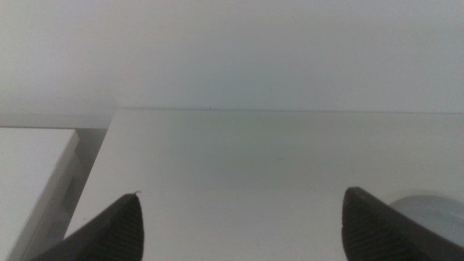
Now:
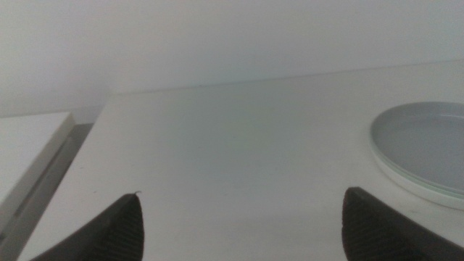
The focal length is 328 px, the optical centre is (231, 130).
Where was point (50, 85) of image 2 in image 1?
[55, 93]
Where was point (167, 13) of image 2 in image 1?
[184, 44]
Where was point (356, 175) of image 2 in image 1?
out of view
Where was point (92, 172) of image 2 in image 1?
hidden
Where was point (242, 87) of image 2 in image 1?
[252, 121]
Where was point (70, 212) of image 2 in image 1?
out of view
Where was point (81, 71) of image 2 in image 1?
[88, 84]
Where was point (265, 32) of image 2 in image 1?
[284, 73]
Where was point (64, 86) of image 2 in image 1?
[70, 95]
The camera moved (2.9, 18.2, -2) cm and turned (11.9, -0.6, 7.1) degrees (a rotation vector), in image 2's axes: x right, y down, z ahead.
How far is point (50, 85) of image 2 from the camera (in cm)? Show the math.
Match in image 1: (55, 93)
Lens distortion: small
Without the rotation = (55, 93) rotated by (-11.9, 0.6, -7.1) degrees = (60, 183)
Shift in y = 183 − 85 = 98 px
Pixels from centre = 183 − 130 = 53 px
Depth = (focal length × move down − pixels from centre × move ahead) / shift = (328 × 18.2 − 53 × (-2)) / 98 = (5969.6 − (-106)) / 98 = 6075.6 / 98 = 62.0 cm
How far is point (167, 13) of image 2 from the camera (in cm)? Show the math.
Match in image 1: (184, 44)
Lens distortion: small
Without the rotation = (184, 44) rotated by (-11.9, 0.6, -7.1) degrees = (183, 120)
Shift in y = 120 − 13 = 107 px
Pixels from centre = 120 − 130 = -10 px
Depth = (focal length × move down − pixels from centre × move ahead) / shift = (328 × 18.2 − (-10) × (-2)) / 107 = (5969.6 − 20) / 107 = 5949.6 / 107 = 55.6 cm
